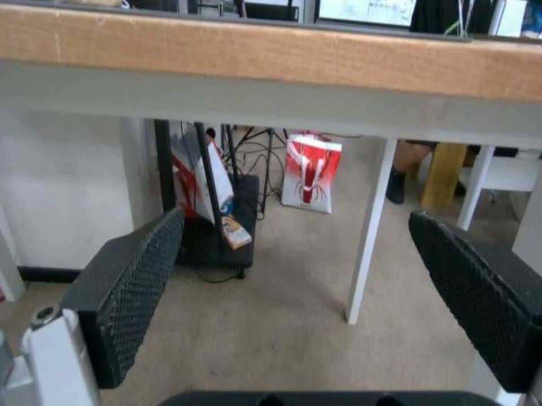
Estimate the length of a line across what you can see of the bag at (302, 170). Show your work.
Actual span ≈ 27.6 cm
Opposite edges: (285, 167), (334, 176)
Apparent span = √((334 − 285)² + (176 − 167)²) = 50 px
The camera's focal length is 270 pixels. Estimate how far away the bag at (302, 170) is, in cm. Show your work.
Distance = focal length × actual span / apparent span = 270 × 27.6 / 50 = 149.0 cm
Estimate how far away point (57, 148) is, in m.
0.859
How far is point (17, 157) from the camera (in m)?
0.866
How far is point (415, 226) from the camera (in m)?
0.115
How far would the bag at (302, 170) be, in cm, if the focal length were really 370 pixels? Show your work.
Distance = focal length × actual span / apparent span = 370 × 27.6 / 50 = 204.2 cm
